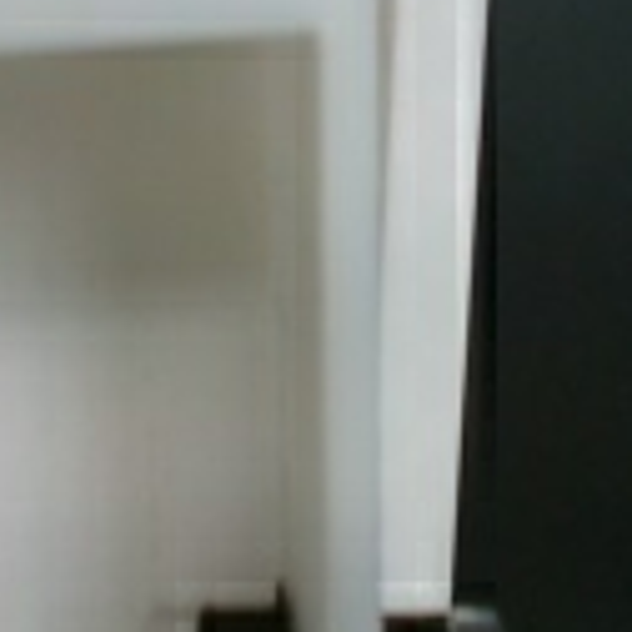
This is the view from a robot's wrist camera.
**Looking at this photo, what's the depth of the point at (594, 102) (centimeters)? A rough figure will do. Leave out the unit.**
21

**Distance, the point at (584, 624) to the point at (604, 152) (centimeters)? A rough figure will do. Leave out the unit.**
7

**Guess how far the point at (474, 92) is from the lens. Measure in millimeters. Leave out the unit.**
169

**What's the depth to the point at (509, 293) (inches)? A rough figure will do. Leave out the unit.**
8

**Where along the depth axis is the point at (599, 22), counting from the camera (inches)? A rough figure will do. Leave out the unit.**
8

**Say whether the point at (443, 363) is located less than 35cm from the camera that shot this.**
yes

